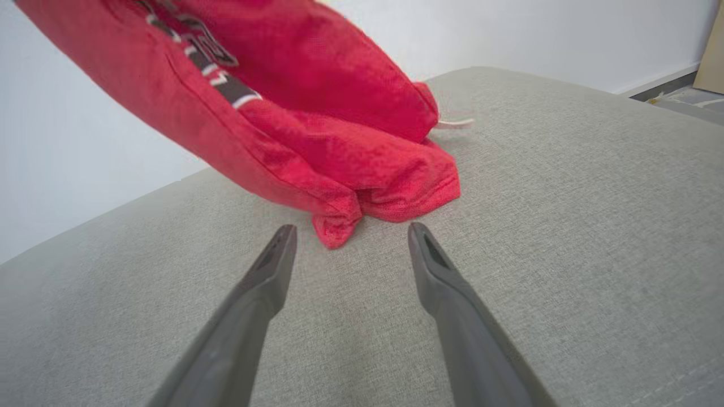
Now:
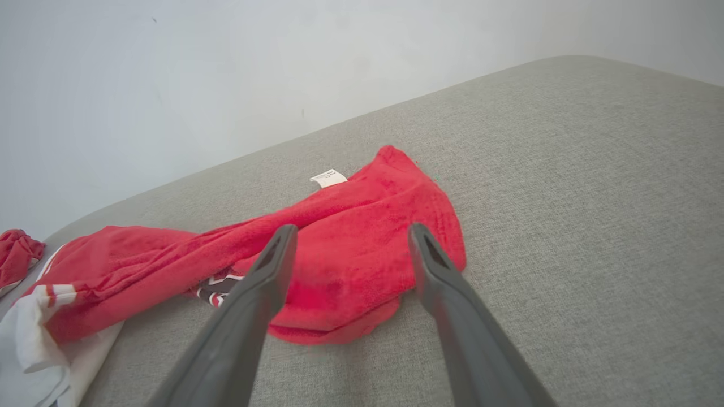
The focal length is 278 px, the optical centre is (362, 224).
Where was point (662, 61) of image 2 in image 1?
[556, 66]
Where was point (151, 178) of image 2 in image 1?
[85, 210]
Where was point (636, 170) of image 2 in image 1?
[496, 160]
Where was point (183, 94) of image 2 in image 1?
[113, 122]
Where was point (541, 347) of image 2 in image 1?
[414, 304]
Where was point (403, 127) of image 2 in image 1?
hidden
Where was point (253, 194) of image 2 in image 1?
[184, 213]
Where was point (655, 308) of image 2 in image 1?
[499, 263]
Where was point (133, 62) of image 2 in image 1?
[57, 93]
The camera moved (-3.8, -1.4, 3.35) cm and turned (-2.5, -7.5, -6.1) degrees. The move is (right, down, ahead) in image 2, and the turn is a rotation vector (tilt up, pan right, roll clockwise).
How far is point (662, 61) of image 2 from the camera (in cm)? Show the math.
In image 1: (556, 66)
Lens distortion: too large to triangulate
Estimated depth ≈ 56.7 cm
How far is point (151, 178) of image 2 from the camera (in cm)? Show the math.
In image 1: (85, 210)
Lens distortion: too large to triangulate
Estimated depth ≈ 69.4 cm
